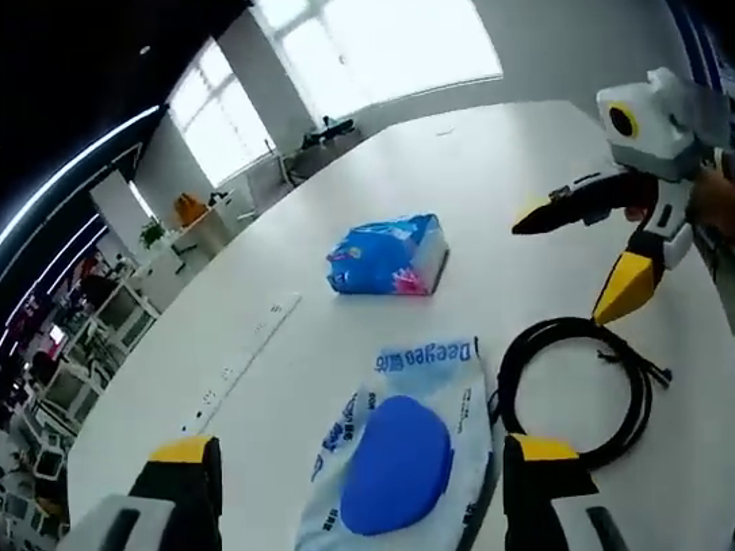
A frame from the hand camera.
camera proximity the surface at (298, 354) vs the surface at (356, 455): surface at (356, 455)
camera proximity the surface at (565, 301) vs the surface at (447, 175): surface at (565, 301)
camera proximity the surface at (473, 378) vs the surface at (347, 173): surface at (473, 378)
